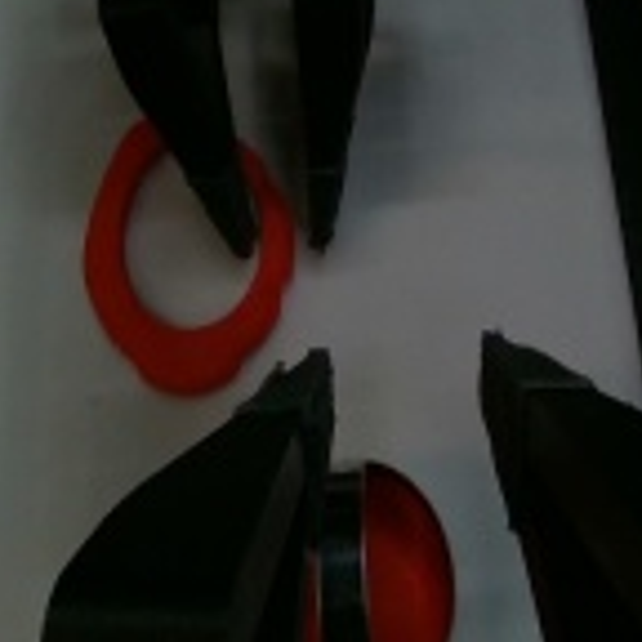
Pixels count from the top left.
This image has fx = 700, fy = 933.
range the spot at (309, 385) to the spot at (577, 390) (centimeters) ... 4.5
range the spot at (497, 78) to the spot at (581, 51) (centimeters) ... 3.1
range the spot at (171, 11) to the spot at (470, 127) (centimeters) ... 10.7
